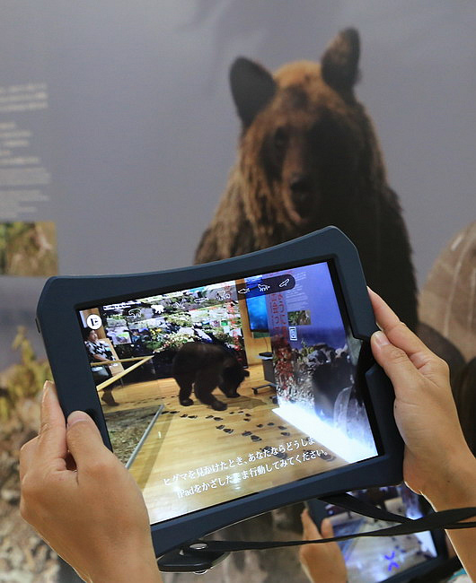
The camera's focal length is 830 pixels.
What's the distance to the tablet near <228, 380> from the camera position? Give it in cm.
62.3 cm or so.
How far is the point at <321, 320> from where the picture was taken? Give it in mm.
Maybe 635 mm.
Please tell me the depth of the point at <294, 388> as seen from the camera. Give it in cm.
About 63.0 cm from the camera.
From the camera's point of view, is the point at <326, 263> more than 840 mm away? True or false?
false
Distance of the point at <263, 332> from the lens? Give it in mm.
Approximately 627 mm.
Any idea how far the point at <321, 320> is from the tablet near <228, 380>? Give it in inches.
Straight line: 3.4 in.
